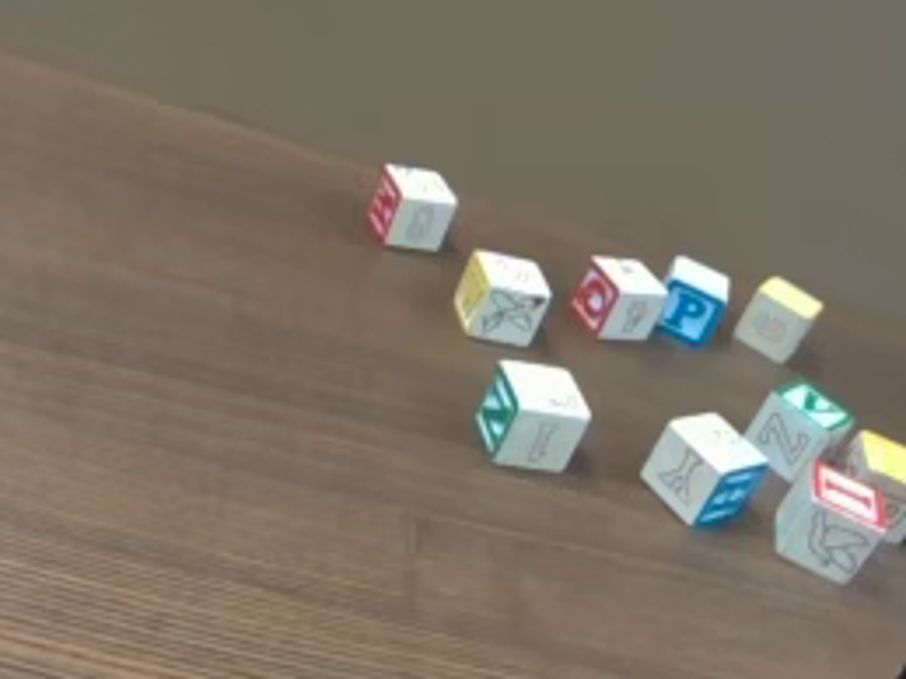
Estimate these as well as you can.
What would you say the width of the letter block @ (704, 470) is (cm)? Roughly 4.6 centimetres.
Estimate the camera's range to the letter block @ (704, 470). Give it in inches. 16.9 inches.
